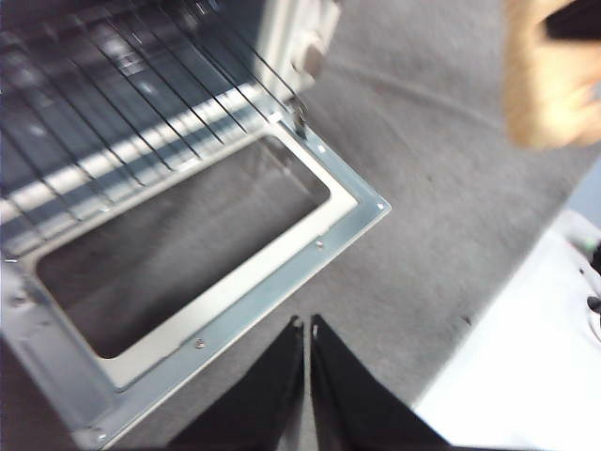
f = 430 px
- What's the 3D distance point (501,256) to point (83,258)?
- approx. 39.7 cm
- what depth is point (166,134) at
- approx. 35.7 cm
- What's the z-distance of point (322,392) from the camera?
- approx. 8.6 cm
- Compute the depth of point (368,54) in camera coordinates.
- approx. 57.0 cm
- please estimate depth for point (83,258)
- approx. 33.4 cm
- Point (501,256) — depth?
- approx. 45.1 cm
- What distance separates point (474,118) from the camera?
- approx. 56.1 cm
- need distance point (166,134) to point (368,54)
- approx. 32.9 cm
